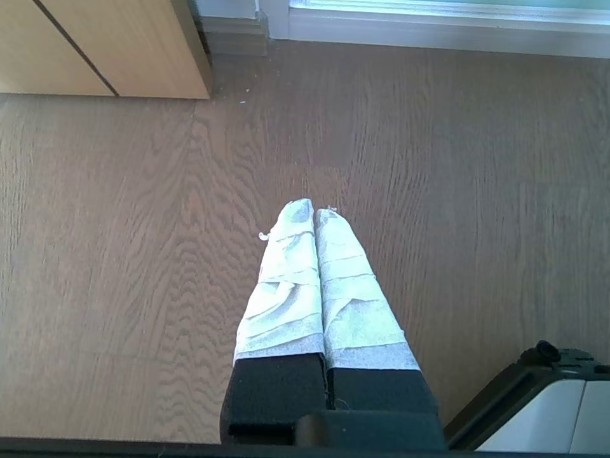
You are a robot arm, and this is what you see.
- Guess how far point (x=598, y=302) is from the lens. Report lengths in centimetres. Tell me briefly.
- In camera coordinates, point (x=598, y=302) has a depth of 65.6 centimetres.
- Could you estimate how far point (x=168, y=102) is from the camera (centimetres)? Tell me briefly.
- In this image, the depth of point (x=168, y=102) is roughly 68.5 centimetres.
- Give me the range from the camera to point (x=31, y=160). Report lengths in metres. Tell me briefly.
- Measured from the camera, point (x=31, y=160) is 0.656 metres away.
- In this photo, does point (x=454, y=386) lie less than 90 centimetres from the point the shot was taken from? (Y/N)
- Y
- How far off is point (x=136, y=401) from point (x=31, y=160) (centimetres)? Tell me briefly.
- Measured point to point, point (x=31, y=160) and point (x=136, y=401) are 42.8 centimetres apart.
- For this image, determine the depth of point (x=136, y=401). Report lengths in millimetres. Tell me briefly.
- Point (x=136, y=401) lies at roughly 598 millimetres from the camera.
